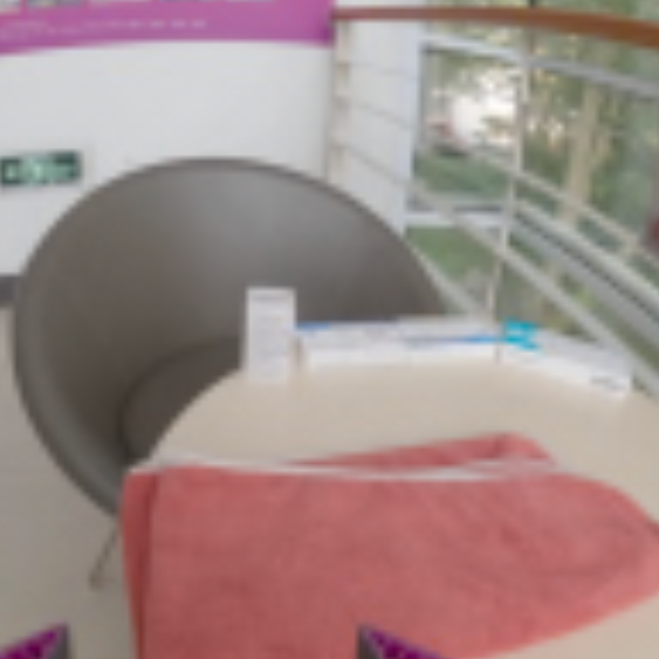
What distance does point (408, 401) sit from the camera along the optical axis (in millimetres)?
548

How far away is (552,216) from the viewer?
8.861 feet

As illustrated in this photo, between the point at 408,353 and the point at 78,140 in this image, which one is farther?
the point at 78,140

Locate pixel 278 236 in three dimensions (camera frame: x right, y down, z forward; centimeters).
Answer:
(-10.0, -19.0, 121.3)

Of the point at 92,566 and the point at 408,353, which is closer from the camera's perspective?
the point at 408,353

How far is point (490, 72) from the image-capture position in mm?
2450

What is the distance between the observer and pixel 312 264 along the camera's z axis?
1.23m

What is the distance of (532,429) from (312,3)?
2054 mm

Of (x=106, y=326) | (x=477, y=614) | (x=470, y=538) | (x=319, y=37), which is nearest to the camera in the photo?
(x=477, y=614)

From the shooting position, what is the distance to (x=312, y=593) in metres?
0.32

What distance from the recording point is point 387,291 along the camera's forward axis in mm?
1214

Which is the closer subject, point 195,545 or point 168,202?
point 195,545

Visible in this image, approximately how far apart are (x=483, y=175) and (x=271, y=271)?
181.2 centimetres

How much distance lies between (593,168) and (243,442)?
244.7 centimetres

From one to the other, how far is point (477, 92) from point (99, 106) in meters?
1.58

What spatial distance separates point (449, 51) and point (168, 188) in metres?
1.77

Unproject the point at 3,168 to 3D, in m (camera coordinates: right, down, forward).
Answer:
(-1.221, -0.668, 2.029)

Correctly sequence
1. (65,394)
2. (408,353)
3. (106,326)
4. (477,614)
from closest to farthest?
(477,614) → (408,353) → (65,394) → (106,326)

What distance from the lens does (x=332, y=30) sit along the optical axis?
7.031 ft

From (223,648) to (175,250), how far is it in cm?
93.9

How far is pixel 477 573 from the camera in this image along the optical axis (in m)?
0.35

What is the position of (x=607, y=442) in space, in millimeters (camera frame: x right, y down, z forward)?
(271, 97, 525)

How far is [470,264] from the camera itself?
293.3 centimetres
